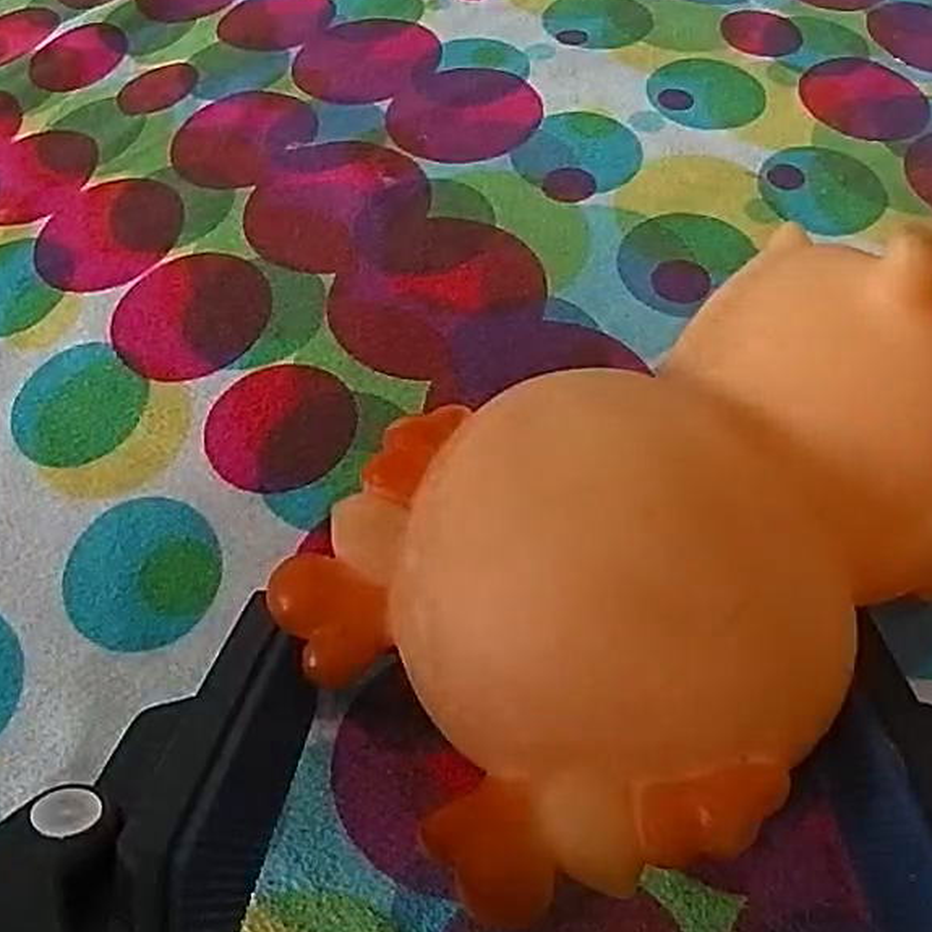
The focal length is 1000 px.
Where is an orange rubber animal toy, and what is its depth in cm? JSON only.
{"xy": [615, 576], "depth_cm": 8.6}
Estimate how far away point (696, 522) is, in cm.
8.8
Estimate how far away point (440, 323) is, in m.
0.161
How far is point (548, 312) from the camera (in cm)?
16.3
